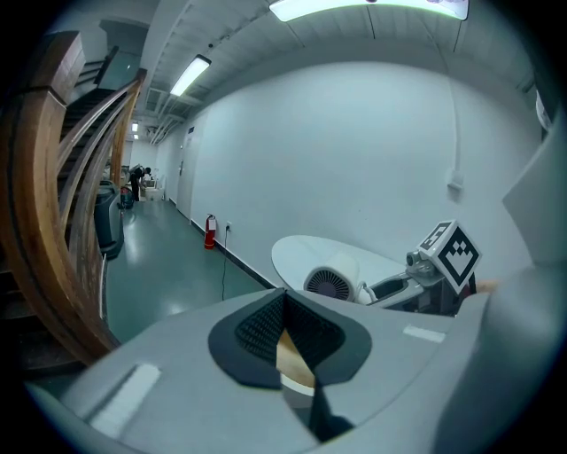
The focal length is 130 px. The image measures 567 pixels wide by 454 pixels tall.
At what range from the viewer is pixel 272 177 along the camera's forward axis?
114.4 cm

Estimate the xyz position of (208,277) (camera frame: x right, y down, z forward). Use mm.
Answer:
(-782, 569, 1244)

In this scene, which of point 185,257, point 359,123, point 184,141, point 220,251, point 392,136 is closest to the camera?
point 392,136

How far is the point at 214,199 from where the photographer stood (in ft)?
5.64

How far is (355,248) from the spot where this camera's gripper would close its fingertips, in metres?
0.78

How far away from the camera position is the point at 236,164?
1.40 metres

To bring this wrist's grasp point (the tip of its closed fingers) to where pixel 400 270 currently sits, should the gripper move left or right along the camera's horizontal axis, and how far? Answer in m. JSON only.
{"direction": "right", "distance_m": 0.646}

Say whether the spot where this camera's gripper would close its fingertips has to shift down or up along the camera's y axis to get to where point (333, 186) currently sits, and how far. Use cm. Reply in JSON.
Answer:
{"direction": "up", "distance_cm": 30.9}

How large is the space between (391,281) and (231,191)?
159.7cm

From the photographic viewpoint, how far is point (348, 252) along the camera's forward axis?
676 mm

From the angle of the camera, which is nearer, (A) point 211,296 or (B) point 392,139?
(B) point 392,139

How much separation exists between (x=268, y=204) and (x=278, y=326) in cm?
114.3

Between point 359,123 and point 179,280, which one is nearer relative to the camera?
point 359,123

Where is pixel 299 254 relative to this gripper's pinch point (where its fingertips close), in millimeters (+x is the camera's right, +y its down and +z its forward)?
(59, 71, 414)

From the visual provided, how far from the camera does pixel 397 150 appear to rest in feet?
2.00

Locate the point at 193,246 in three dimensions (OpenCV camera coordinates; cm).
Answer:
(-127.0, 32.8, 167.8)

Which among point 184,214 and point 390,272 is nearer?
point 390,272

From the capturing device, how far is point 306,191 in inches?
38.62

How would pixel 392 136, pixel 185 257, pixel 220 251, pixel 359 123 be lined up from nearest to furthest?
pixel 392 136
pixel 359 123
pixel 185 257
pixel 220 251

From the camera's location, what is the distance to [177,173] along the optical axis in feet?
9.11

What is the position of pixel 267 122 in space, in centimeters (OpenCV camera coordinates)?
(-15.7, -99.5, 112.6)

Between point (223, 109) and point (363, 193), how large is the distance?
220.9cm

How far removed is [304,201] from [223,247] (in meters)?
1.27

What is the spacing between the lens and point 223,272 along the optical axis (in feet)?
4.52

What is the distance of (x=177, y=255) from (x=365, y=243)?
6.477 ft

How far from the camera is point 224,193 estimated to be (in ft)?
5.15

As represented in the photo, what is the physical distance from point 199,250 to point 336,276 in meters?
1.93
